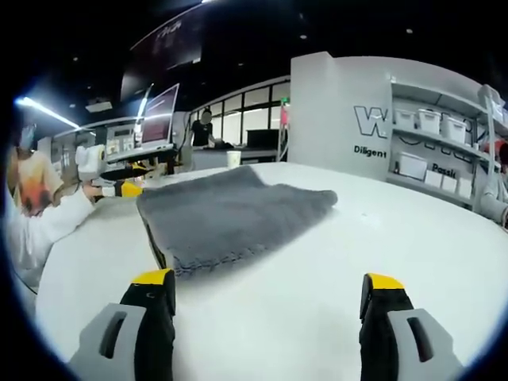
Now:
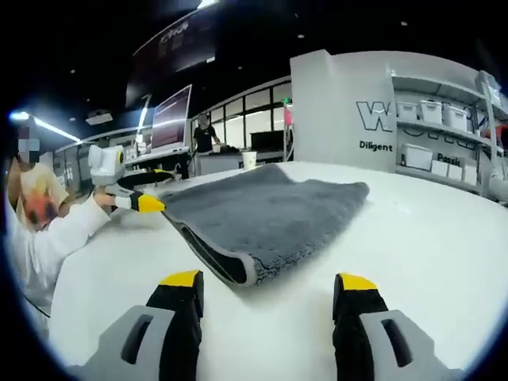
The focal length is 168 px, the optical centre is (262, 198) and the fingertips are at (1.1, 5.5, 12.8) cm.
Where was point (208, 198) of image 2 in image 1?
[180, 196]
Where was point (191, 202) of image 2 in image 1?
[163, 200]
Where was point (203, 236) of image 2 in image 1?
[156, 234]
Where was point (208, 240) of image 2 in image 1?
[158, 238]
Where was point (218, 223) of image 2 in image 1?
[180, 223]
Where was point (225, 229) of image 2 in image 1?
[184, 229]
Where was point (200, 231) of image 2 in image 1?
[156, 230]
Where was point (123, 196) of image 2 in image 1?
[109, 186]
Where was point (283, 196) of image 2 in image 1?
[249, 199]
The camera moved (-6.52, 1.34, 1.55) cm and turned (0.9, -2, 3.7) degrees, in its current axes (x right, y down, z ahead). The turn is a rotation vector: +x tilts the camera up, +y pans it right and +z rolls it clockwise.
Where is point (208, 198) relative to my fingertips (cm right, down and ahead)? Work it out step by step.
Match in image 1: (180, 196)
Lens distortion: too large to triangulate
Estimated depth ≈ 35.3 cm
Right of the camera ≈ -11.8 cm
Down from the camera ≈ 0.0 cm
Offset = (right, down, depth) - fingertips = (-11.8, 0.0, 35.3) - (1.1, 5.5, 12.8) = (-12.9, -5.5, 22.5) cm
Between the fingers? no
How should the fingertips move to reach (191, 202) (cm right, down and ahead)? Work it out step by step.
Match in image 1: (163, 200)
Lens distortion: too large to triangulate
Estimated depth ≈ 32.7 cm
Right of the camera ≈ -14.7 cm
Down from the camera ≈ 0.9 cm
Offset = (right, down, depth) - fingertips = (-14.7, 0.9, 32.7) - (1.1, 5.5, 12.8) = (-15.8, -4.6, 19.9) cm
Between the fingers? no
